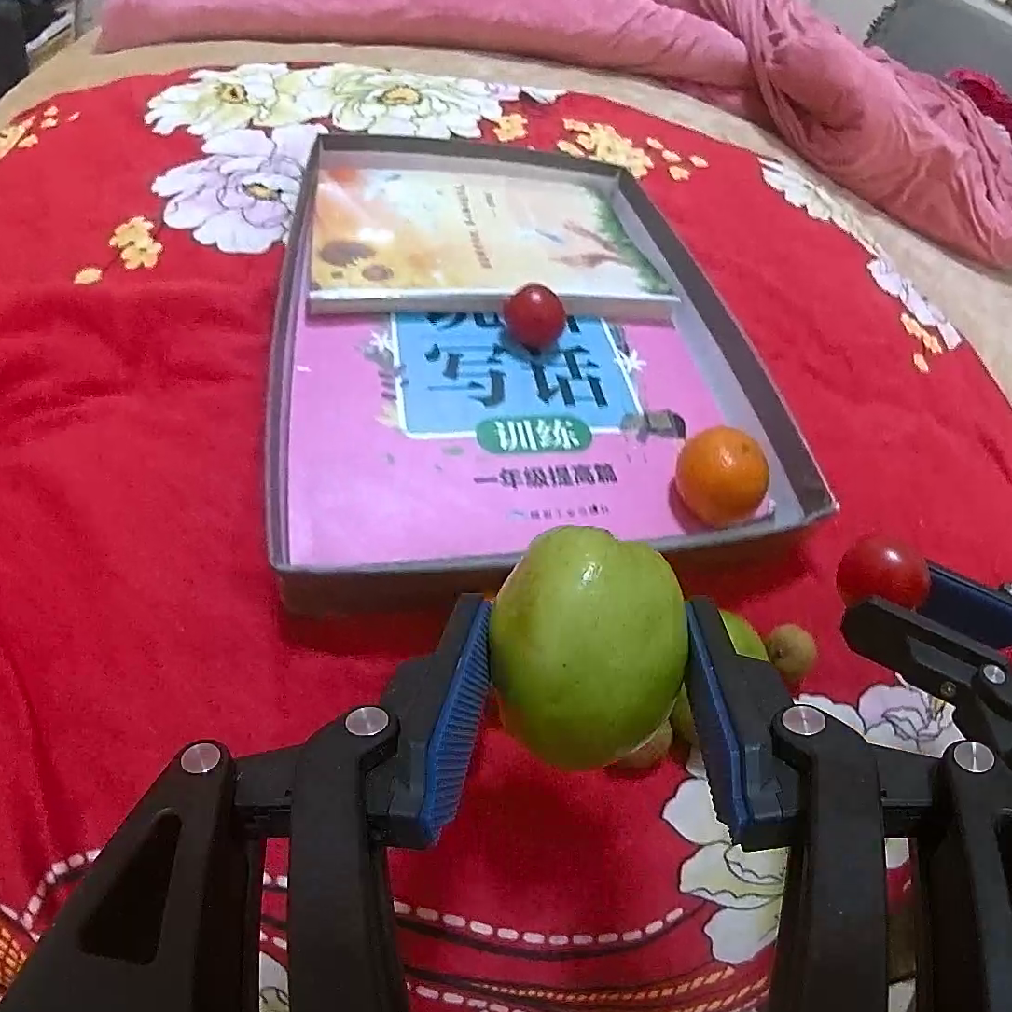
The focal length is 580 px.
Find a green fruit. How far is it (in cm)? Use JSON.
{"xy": [590, 614], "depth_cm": 9.9}
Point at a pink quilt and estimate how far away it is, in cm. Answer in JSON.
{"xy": [699, 20], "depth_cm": 65.0}
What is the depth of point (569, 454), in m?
0.246
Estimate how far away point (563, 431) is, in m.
0.253
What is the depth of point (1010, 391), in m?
0.470
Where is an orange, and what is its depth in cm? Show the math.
Pixel: (720, 466)
Edge pixels: (676, 491), (766, 461)
Size in pixels = √((766 - 676)² + (491 - 461)²) = 95 px
Real size ≈ 4.0 cm
Depth = focal length × real size / size in pixels = 580 × 4.0 / 95 = 24.4 cm
